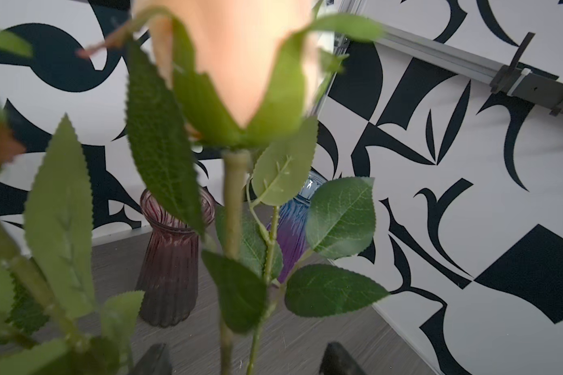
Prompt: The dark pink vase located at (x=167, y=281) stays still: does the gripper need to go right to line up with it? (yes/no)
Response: No.

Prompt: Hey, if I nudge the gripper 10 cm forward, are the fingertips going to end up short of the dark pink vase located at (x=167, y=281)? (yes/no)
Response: Yes.

